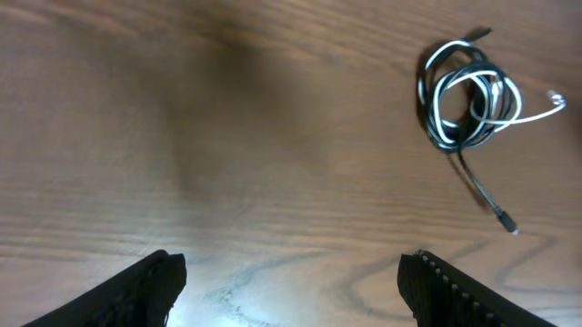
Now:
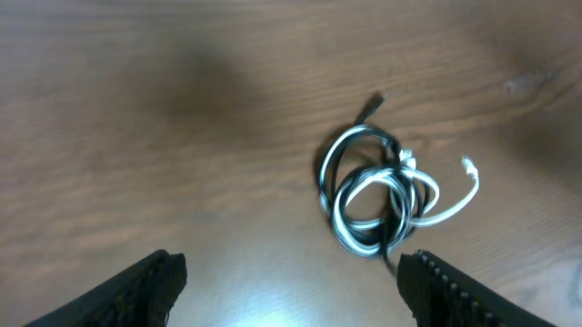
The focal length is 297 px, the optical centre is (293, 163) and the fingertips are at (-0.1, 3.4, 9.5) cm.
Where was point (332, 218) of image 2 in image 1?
[429, 105]
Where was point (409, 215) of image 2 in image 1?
[490, 116]
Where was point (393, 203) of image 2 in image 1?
[471, 111]
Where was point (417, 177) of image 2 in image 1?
[505, 83]
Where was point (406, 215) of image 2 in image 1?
[487, 116]
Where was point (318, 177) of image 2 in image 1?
[422, 67]
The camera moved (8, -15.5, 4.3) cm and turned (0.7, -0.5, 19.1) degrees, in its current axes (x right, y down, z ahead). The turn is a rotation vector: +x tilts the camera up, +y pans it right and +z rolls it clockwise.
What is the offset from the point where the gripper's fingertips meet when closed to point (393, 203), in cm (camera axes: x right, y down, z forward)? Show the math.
In image 1: (471, 111)
Lens distortion: small
Corrected for the turn = (471, 111) rotated by (-0.7, 0.5, -19.1) degrees = (448, 59)
Parallax in y = 59 - 203 = -144 px
Pixels from centre = 59 - 163 = -104 px
Depth = (focal length · move down - pixels from centre · move ahead) / parallax = (297 · (-15.5) - (-104) · 4.3) / (-144) = (-4603.5 - (-447.2)) / (-144) = -4156.3 / (-144) = 28.9 cm
Right of the camera = (x - centre x) · depth / focal length = (393 - 293) · 28.9 / 297 = 9.7 cm
Down from the camera = (y - centre y) · depth / focal length = (203 - 163) · 28.9 / 297 = 3.9 cm
Offset = (right, down, depth) - fingertips = (9.7, 3.9, 28.9) - (-0.1, 3.4, 9.5) = (9.8, 0.5, 19.4) cm
Between the fingers? no
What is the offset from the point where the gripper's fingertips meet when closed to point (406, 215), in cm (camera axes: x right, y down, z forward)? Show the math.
In image 1: (487, 116)
Lens distortion: small
Corrected for the turn = (487, 116) rotated by (-0.7, 0.5, -19.1) degrees = (464, 58)
Parallax in y = 58 - 215 = -157 px
Pixels from centre = 58 - 163 = -105 px
Depth = (focal length · move down - pixels from centre · move ahead) / parallax = (297 · (-15.5) - (-105) · 4.3) / (-157) = (-4603.5 - (-451.5)) / (-157) = -4152 / (-157) = 26.4 cm
Right of the camera = (x - centre x) · depth / focal length = (406 - 293) · 26.4 / 297 = 10.0 cm
Down from the camera = (y - centre y) · depth / focal length = (215 - 163) · 26.4 / 297 = 4.6 cm
Offset = (right, down, depth) - fingertips = (10.0, 4.6, 26.4) - (-0.1, 3.4, 9.5) = (10.1, 1.2, 16.9) cm
Between the fingers? no
